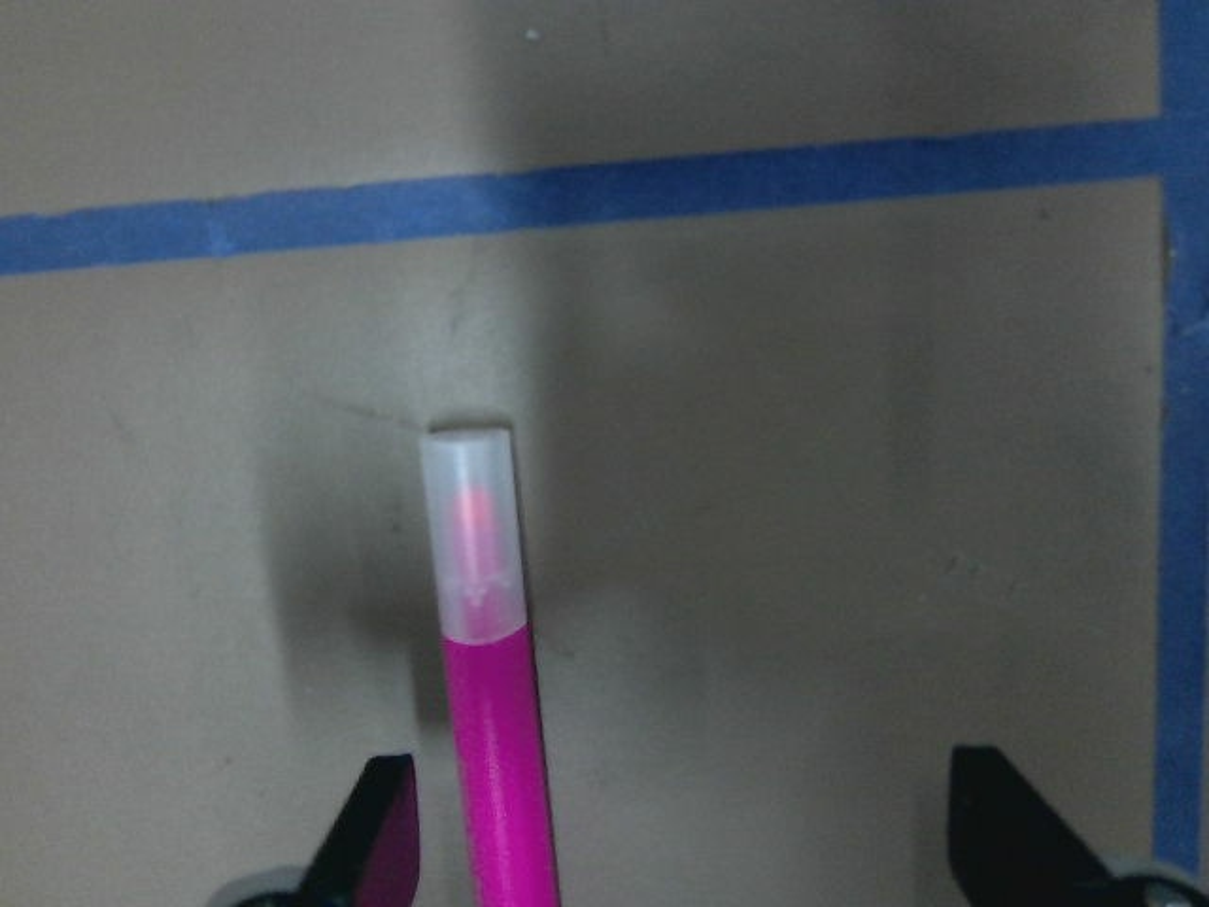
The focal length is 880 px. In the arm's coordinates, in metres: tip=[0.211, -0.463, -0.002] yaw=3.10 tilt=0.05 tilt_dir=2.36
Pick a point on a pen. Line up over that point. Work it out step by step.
Pen: at (467, 463)
Spot straight below the gripper: (671, 742)
Offset right in the picture ≈ -0.035 m
Offset up in the picture ≈ 0.058 m
Picture right, in the arm's axes = (cos(yaw), sin(yaw)) = (cos(3.10), sin(3.10)) = (-0.999, 0.042)
Picture up, in the arm's axes = (-sin(yaw), cos(yaw)) = (-0.042, -0.999)
Move = offset right × picture right + offset up × picture up = -0.035 × (-0.999, 0.042) + 0.058 × (-0.042, -0.999) = (0.033, -0.059) m
New position = tip + move = (0.211, -0.463) + (0.033, -0.059) = (0.244, -0.522) m
Length of the move = √(0.033² + (-0.059)²) = 0.068 m
Lined up already (within 0.02 m)? 0.068 ≥ 0.02, so no
